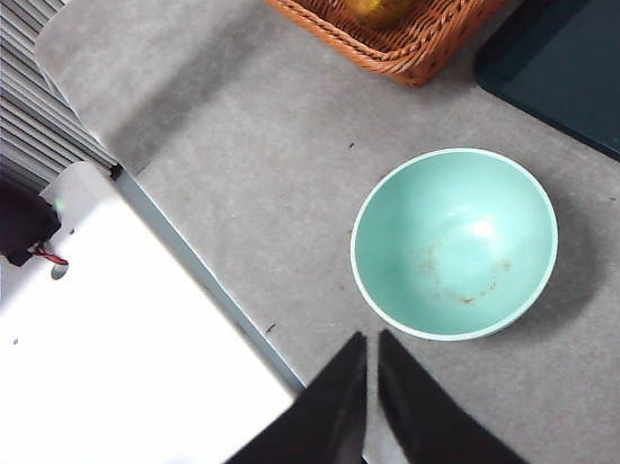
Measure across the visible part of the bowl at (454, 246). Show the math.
Real size ≈ 11.9 cm
Edge pixels: (351, 244), (557, 244)
Size in the image = 557 - 351 = 206 px
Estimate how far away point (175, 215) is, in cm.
44.5
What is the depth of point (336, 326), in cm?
35.5
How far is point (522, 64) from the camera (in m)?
0.389
